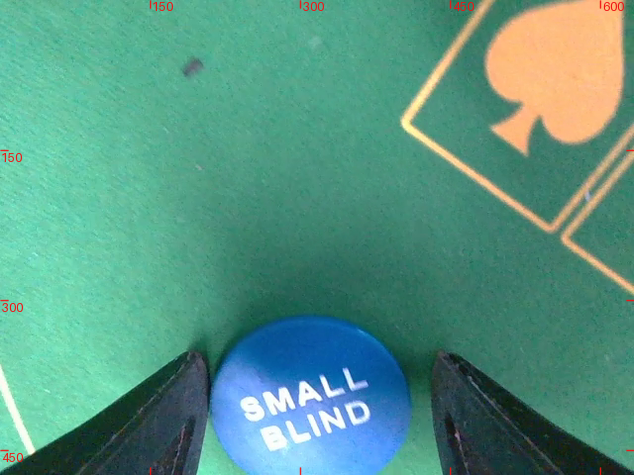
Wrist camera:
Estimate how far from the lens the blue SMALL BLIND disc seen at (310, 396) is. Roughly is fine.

0.09m.

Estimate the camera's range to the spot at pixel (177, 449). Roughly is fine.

0.08m.

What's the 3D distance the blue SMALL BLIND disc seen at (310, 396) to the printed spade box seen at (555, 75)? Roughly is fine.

0.09m.

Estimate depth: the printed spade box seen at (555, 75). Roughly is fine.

0.08m.

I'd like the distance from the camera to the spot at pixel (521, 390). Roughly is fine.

0.10m.

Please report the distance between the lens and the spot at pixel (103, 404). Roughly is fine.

0.10m.

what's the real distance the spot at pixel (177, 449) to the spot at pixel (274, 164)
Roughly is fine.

0.06m.

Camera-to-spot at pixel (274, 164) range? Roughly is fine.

0.08m.

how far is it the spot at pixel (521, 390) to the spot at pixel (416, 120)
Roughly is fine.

0.07m.

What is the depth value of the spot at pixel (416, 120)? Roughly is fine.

0.08m.

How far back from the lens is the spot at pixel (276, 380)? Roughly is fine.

0.09m.

